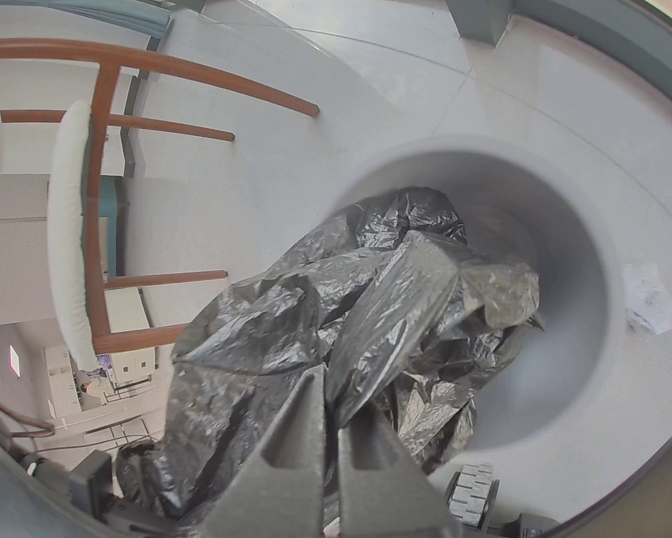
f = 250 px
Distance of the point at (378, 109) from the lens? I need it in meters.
0.351 m.
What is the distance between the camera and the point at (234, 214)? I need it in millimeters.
632 mm.
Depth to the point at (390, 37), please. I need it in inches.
12.1 in.
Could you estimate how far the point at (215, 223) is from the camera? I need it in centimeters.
70.5 cm.
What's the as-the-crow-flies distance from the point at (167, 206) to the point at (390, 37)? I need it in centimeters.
108.3 cm.
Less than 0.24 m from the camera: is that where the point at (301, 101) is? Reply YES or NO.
NO.
